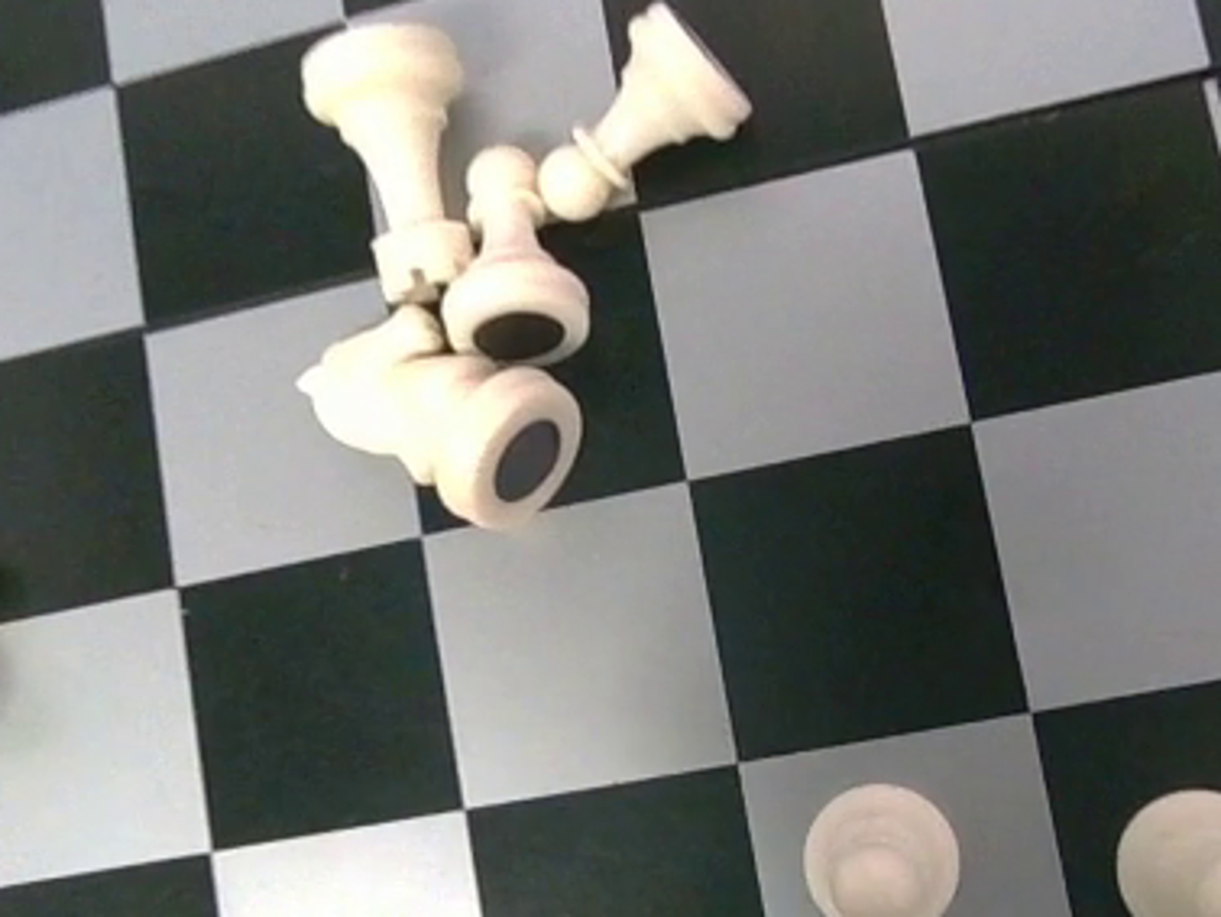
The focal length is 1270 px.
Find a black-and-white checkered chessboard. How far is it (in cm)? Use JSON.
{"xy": [966, 487], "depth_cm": 13.6}
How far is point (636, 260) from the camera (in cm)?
14.4
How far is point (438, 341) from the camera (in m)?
0.142
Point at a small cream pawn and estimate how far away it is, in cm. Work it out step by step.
Pixel: (678, 95)
Edge pixels: (542, 195), (707, 55)
Size in the image = √((707 − 542)² + (195 − 55)²) = 216 px
Physical size ≈ 2.3 cm
Distance from the camera = focal length × physical size / size in the image = 1270 × 2.3 / 216 = 13.5 cm
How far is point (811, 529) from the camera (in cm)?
13.9
